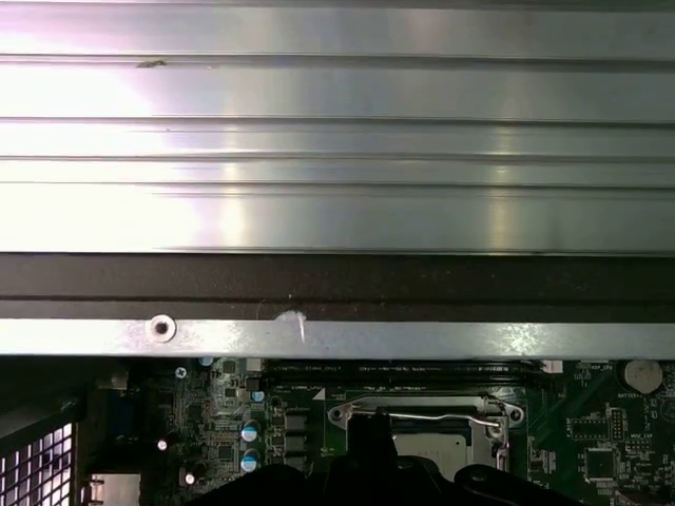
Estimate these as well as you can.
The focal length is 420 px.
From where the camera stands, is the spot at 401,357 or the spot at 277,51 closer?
The spot at 401,357
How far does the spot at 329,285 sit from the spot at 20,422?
Approx. 13.0 centimeters
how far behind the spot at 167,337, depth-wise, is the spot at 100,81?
Approx. 17.7 centimeters
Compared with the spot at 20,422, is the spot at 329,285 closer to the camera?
Yes
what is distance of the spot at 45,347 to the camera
Approx. 7.4 centimeters
